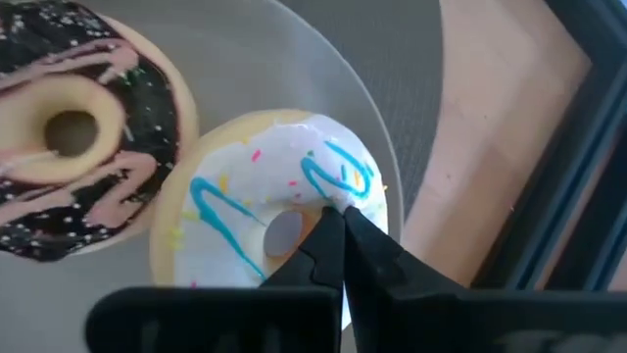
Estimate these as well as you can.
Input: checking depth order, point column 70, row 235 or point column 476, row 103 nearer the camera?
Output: point column 70, row 235
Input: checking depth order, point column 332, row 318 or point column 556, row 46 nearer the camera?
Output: point column 332, row 318
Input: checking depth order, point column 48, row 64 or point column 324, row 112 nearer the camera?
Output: point column 48, row 64
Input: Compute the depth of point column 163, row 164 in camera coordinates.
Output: 4.0 inches
